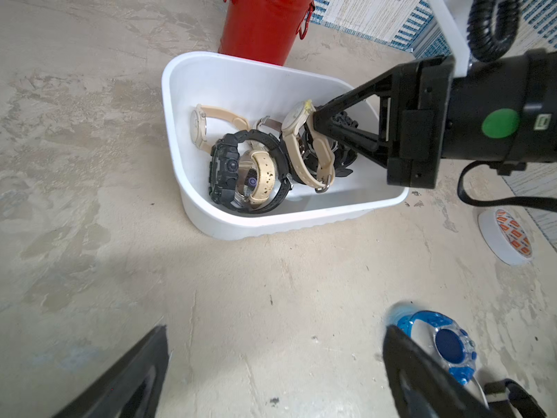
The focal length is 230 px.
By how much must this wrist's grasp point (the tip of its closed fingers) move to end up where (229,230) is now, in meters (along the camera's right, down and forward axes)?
(-0.035, -0.033, 0.075)

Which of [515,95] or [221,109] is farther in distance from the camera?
[221,109]

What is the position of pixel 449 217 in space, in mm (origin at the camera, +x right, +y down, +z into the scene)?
(270, 13, 372)

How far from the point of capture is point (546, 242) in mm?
483

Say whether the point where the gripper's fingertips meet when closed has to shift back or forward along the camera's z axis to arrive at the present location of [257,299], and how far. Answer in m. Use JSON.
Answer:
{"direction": "forward", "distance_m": 0.102}

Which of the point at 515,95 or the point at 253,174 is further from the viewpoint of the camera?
the point at 253,174

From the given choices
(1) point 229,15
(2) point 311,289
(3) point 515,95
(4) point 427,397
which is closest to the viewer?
(4) point 427,397

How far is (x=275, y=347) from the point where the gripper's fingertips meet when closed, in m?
0.108

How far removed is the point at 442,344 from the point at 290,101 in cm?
29.7

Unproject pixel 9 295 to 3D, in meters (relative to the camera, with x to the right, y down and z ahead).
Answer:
(-0.162, 0.049, 0.141)

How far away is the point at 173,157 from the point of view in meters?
0.151

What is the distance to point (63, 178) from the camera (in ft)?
0.584

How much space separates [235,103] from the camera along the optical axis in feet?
0.837

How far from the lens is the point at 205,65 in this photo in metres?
0.207

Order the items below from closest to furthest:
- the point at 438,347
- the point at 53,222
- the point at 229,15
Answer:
1. the point at 53,222
2. the point at 438,347
3. the point at 229,15

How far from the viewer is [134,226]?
0.184m

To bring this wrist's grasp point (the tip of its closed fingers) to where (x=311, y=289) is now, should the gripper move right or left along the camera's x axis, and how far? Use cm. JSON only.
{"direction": "right", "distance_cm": 3.1}

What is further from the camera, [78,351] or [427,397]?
[78,351]

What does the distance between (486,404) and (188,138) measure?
0.390 m

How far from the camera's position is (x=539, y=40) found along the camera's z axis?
0.475 metres

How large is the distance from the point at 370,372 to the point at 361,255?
0.102 meters

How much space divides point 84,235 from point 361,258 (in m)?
0.253

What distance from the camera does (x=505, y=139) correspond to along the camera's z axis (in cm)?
13.2

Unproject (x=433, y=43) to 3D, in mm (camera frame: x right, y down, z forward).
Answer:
(420, -420, 625)

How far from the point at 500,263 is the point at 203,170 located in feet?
1.535

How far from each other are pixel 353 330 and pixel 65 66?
36.0 centimetres

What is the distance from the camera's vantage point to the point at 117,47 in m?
0.252
